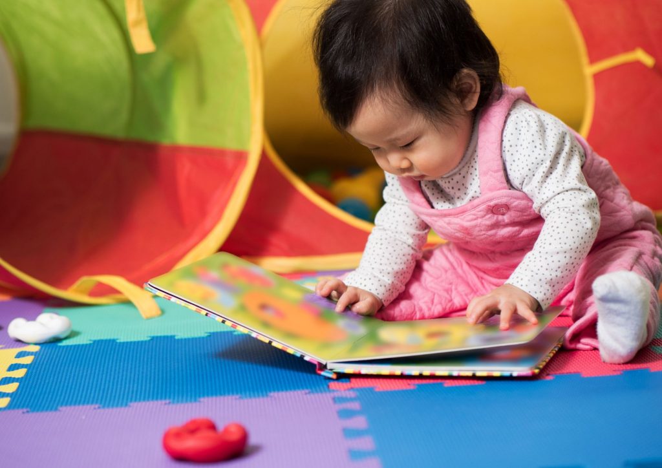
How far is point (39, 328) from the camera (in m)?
1.202
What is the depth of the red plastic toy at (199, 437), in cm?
78.0
